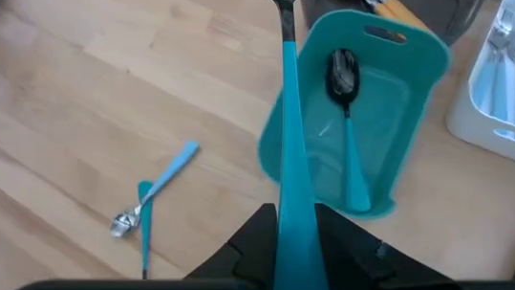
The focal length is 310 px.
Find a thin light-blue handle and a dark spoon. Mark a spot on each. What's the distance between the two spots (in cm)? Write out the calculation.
Thin light-blue handle: at (187, 152), depth ≈ 40.5 cm
Dark spoon: at (342, 80), depth ≈ 36.9 cm
Gap in the image plane ≈ 21.0 cm
Depth gap = 40.5 - 36.9 = 3.6 cm
Straight-line distance = √(gap in the image plane² + depth gap²) = √(21.0² + 3.6²) = 21.3 cm
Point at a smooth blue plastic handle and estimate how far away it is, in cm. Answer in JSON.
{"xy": [357, 189], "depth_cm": 32.6}
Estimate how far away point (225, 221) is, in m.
0.382
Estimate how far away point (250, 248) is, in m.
0.071
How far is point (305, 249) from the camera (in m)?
0.087
